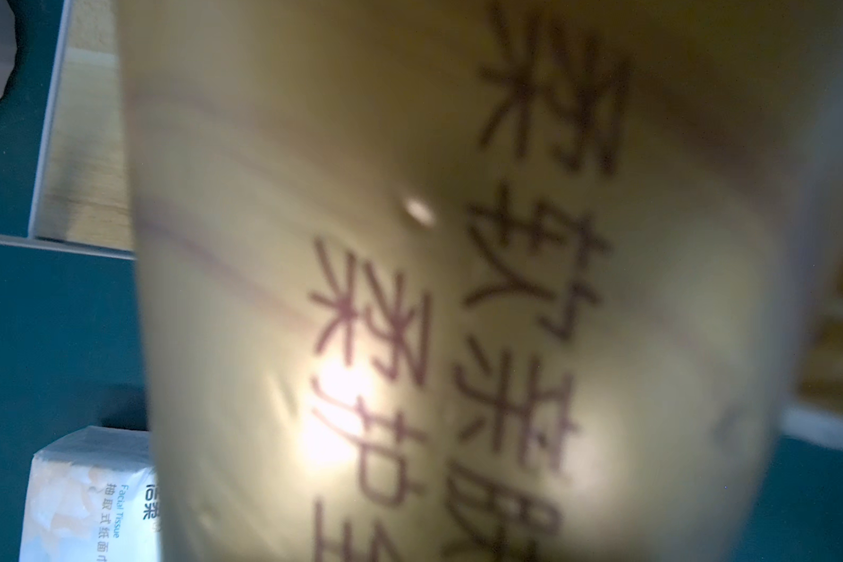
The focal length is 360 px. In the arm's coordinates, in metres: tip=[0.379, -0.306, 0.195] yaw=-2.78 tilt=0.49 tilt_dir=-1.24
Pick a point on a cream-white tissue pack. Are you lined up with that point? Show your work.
Cream-white tissue pack: pixel (91, 496)
Where the gripper would land: (399, 335)
Offset right in the picture ≈ -0.198 m
Offset up in the picture ≈ -0.088 m
Picture right, in the arm's axes = (cos(yaw), sin(yaw)) = (cos(-2.78), sin(-2.78)) = (-0.935, -0.354)
Picture up, in the arm's axes = (-sin(yaw), cos(yaw)) = (0.354, -0.935)
Move = offset right · picture right + offset up · picture up = -0.198 · (-0.935, -0.354) + (-0.088) · (0.354, -0.935) = (0.154, 0.152) m
Target = tip + move = (0.379, -0.306) + (0.154, 0.152) = (0.533, -0.154) m
Length of the move = √(0.154² + 0.152²) = 0.216 m
Lined up (within 0.02 m)? 0.216 ≥ 0.02, so no
